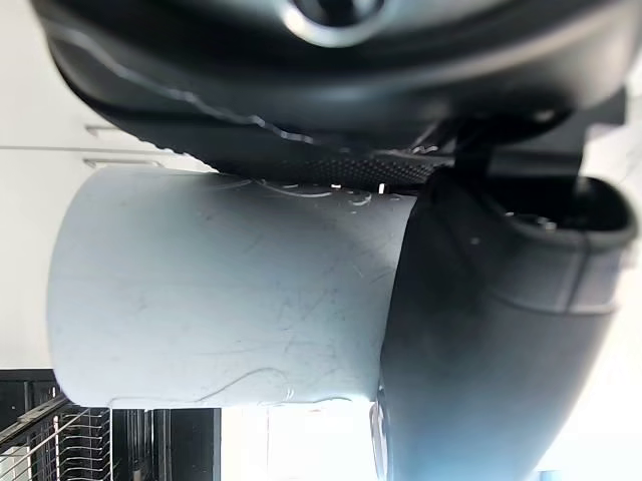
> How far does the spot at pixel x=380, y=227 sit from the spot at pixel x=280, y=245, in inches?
That's roughly 1.1 in.
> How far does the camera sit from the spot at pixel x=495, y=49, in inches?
Depth: 1.5 in.
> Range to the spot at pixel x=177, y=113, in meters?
That's 0.052 m.
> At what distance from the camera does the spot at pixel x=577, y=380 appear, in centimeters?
Close to 4.8 cm.
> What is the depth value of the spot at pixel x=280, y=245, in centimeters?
Close to 7.7 cm.
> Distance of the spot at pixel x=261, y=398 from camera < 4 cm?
no
